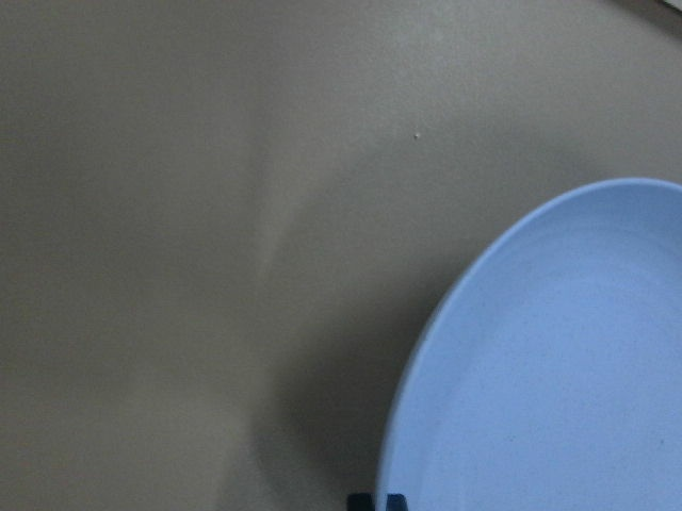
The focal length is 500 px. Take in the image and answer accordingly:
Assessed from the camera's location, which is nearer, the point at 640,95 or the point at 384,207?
the point at 384,207

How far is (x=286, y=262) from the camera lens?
188 millimetres

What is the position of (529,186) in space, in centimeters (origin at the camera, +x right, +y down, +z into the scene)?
(8.5, -3.2, 22.3)

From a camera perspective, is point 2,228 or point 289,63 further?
point 289,63

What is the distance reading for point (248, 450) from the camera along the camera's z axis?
183 millimetres

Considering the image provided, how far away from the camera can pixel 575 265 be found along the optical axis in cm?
21.5

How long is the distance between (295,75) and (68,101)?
0.080 metres

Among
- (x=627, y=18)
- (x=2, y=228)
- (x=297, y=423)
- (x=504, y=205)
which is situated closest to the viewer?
(x=2, y=228)

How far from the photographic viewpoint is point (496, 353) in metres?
0.202

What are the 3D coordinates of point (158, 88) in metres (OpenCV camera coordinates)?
(-0.065, -0.060, 0.175)

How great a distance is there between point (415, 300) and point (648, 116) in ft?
0.523

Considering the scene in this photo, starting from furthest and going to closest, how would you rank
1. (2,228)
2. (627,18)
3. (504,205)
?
1. (627,18)
2. (504,205)
3. (2,228)

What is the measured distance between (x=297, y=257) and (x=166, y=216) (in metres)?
0.049

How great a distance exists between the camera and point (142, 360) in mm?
172

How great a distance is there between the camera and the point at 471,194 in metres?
0.214

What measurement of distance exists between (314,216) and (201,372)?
0.071 meters

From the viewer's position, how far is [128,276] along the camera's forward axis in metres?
0.171

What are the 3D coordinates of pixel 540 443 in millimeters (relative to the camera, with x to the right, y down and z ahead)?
(82, 76, 203)

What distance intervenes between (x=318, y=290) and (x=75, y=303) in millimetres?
84

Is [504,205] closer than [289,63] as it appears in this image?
No

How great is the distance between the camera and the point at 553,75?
230 mm

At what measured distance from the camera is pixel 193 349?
17.7 cm

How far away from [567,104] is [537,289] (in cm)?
9.1
